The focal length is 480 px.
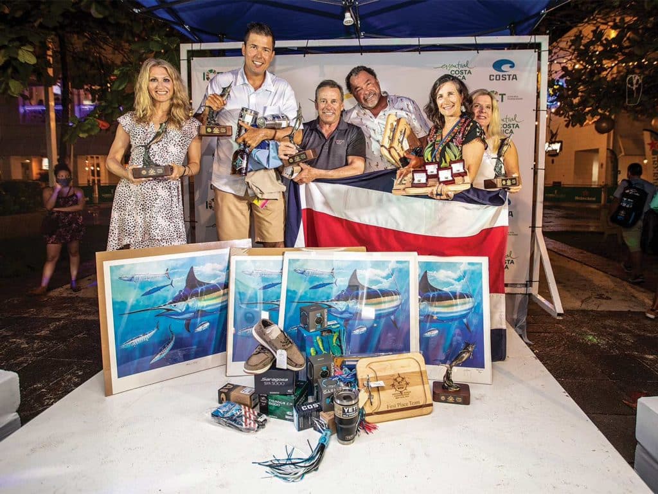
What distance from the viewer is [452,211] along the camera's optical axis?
8.48ft

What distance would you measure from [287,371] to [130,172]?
1432mm

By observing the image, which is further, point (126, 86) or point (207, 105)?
point (126, 86)

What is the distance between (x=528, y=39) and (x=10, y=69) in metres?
4.11

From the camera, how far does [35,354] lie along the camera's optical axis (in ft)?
12.7

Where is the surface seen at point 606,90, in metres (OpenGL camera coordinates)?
(3.69, 2.09, -6.35)

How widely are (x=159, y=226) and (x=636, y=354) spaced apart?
3.74 metres

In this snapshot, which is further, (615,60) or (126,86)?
(615,60)

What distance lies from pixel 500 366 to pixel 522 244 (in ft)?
6.06

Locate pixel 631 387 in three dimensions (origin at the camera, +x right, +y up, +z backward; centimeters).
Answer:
(206, -96, -325)

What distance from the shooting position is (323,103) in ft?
11.1

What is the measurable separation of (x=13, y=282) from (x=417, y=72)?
5.74m

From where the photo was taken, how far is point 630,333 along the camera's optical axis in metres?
4.31

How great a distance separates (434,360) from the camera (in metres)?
1.92

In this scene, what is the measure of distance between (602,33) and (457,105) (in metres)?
4.26

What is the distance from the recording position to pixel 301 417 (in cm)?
150

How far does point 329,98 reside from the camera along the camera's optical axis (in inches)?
133

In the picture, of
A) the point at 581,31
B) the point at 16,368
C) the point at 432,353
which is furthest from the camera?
the point at 581,31

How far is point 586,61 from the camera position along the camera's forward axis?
6.13 meters

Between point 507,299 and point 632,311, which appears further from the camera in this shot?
point 632,311

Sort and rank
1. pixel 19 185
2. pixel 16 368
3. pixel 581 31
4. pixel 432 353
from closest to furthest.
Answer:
pixel 432 353
pixel 16 368
pixel 581 31
pixel 19 185

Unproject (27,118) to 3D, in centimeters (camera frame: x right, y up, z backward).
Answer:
(-625, 268, -990)

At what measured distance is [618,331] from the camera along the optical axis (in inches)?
172
